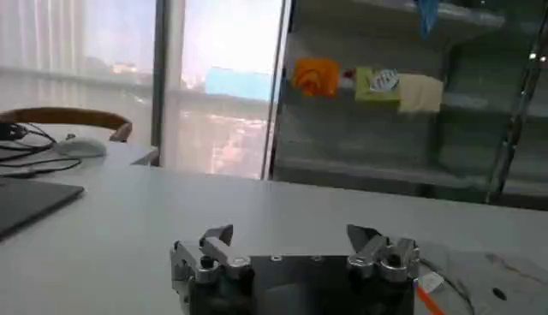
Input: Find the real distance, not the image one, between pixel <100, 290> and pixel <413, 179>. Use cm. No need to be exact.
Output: 125 centimetres
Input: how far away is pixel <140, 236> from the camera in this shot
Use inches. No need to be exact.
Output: About 14 inches.
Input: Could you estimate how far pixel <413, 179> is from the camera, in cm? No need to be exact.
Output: Around 125 centimetres.
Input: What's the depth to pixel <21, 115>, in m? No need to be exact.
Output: Close to 1.37 metres.
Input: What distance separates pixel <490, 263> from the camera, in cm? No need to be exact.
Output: It's about 41 centimetres away.
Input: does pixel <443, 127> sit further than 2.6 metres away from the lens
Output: No.
